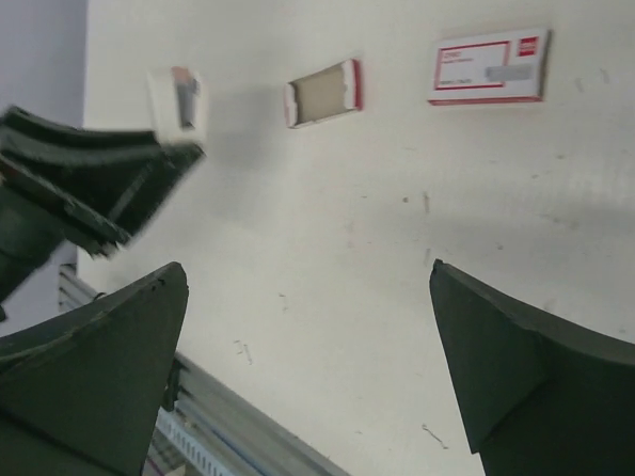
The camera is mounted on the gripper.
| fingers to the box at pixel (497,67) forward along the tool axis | 14.3 cm |
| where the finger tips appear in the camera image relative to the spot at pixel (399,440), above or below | above |
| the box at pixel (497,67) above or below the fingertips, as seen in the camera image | above |
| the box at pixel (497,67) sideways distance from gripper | right 10.9 cm |
